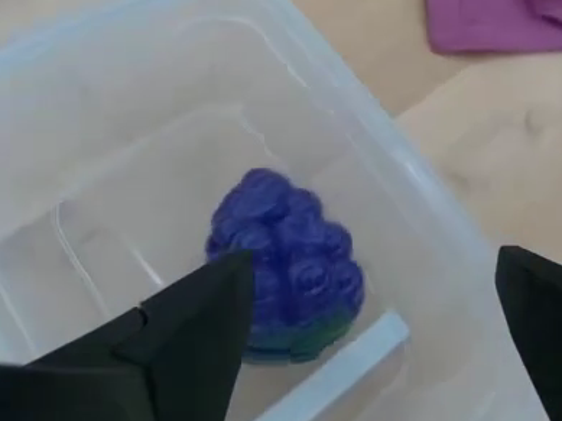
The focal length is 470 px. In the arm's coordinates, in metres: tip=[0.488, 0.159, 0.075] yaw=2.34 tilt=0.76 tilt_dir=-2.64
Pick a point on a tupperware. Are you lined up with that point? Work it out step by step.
Tupperware: at (2, 142)
Where the gripper would land, going straight down: (341, 297)
Error right in the picture ≈ -0.120 m
Error up in the picture ≈ 0.057 m
Picture right, in the arm's axes = (cos(yaw), sin(yaw)) = (cos(2.34), sin(2.34)) = (-0.696, 0.718)
Picture up, in the arm's axes = (-sin(yaw), cos(yaw)) = (-0.718, -0.696)
Move = error right × picture right + error up × picture up = -0.120 × (-0.696, 0.718) + 0.057 × (-0.718, -0.696) = (0.043, -0.126) m
Target = tip + move = (0.488, 0.159) + (0.043, -0.126) = (0.531, 0.033) m
Length of the move = √(0.043² + (-0.126)²) = 0.133 m
Lined up (within 0.02 m)? 0.133 ≥ 0.02, so no
